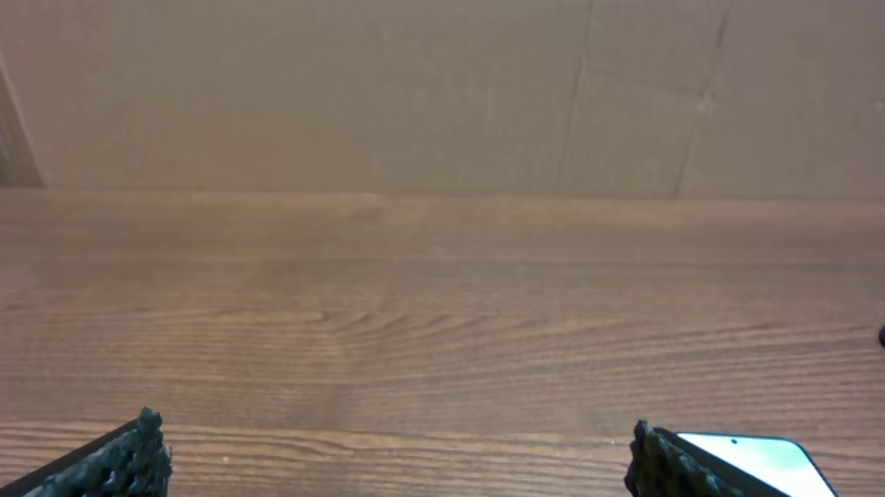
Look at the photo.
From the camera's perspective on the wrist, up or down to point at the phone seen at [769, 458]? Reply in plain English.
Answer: Down, in the image.
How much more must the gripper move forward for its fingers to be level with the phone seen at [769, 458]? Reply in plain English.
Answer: Approx. 13.1 cm.
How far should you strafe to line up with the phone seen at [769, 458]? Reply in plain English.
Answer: My estimate is 20.8 cm right.
